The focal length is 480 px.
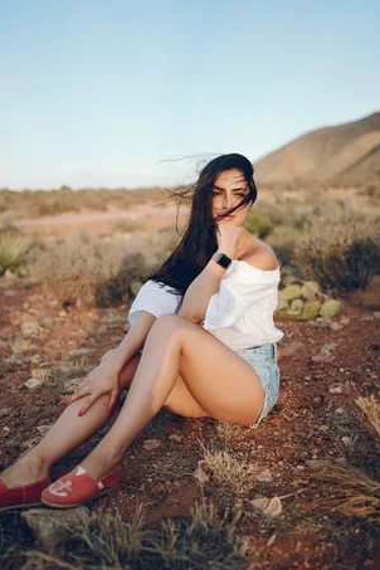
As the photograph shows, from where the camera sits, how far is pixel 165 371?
94.0 inches

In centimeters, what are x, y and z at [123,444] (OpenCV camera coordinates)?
(-31, 74, 227)

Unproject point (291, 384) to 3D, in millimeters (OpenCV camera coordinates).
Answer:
(730, 714, 3510)

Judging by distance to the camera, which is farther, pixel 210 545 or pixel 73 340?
pixel 73 340

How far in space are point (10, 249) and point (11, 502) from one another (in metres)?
7.12

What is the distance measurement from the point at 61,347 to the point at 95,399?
2.40 m

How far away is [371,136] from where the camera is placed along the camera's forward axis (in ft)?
246

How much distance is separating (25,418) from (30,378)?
0.74m

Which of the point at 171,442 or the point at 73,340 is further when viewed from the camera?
the point at 73,340

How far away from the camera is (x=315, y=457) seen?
2537 millimetres

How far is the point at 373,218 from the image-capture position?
880 cm

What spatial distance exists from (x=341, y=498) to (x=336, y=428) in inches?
28.0

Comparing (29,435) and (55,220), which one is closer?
(29,435)

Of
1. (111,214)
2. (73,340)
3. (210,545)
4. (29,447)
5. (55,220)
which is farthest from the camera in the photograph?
(111,214)

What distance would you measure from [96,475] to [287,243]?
20.5 ft

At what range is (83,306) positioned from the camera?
623cm

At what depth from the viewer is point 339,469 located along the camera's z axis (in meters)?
2.27

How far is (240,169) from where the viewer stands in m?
2.84

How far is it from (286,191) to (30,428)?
1073 inches

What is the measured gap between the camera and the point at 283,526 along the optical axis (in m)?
2.00

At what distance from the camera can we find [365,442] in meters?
2.58

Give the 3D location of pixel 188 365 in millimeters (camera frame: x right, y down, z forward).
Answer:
(-10, 410, 2475)

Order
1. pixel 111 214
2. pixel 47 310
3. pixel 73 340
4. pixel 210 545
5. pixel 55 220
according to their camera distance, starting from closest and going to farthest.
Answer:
pixel 210 545 < pixel 73 340 < pixel 47 310 < pixel 55 220 < pixel 111 214
